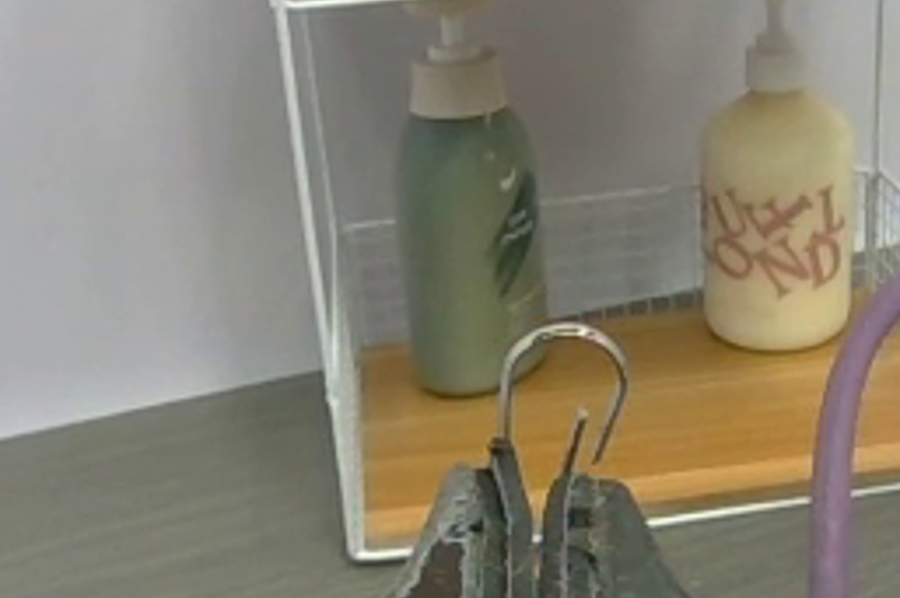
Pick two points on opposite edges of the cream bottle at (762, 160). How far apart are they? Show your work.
Actual size: about 7.4 cm
Endpoints: (702, 160), (852, 160)
Size in the image = 852 - 702 = 150 px
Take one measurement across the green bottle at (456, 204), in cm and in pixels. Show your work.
Actual size: about 6.8 cm
Endpoints: (394, 209), (538, 198)
Size in the image = sqrt((538 - 394)^2 + (209 - 198)^2) = 144 px
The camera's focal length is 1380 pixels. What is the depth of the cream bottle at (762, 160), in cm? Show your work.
Depth = focal length * actual size / size in the image = 1380 * 7.4 / 150 = 68.1 cm
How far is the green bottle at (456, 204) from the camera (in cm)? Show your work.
Depth = focal length * actual size / size in the image = 1380 * 6.8 / 144 = 65.2 cm
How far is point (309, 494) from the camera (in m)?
0.64
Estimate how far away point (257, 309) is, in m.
0.75
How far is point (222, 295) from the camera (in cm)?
73.8
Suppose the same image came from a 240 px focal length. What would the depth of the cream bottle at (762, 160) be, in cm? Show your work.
Depth = focal length * actual size / size in the image = 240 * 7.4 / 150 = 11.8 cm
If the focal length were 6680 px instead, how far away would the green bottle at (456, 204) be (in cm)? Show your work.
Depth = focal length * actual size / size in the image = 6680 * 6.8 / 144 = 315.4 cm
